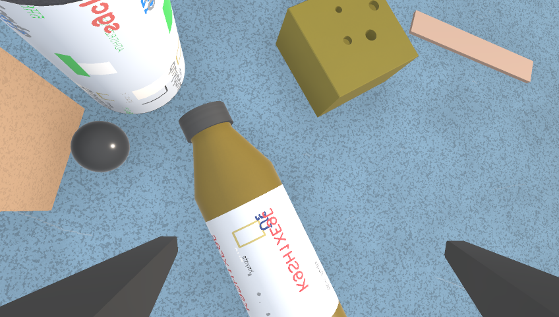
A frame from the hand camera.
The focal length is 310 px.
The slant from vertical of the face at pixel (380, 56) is 90°.
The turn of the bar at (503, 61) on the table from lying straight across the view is 17°.
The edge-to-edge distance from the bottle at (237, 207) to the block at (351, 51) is 5.5 cm.
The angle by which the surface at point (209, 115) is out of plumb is 82°.
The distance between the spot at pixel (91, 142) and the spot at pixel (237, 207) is 8.9 cm.
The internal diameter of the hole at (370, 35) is 0.8 cm.
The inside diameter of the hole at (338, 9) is 0.5 cm.
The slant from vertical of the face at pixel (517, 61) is 90°.
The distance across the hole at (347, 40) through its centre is 0.6 cm.
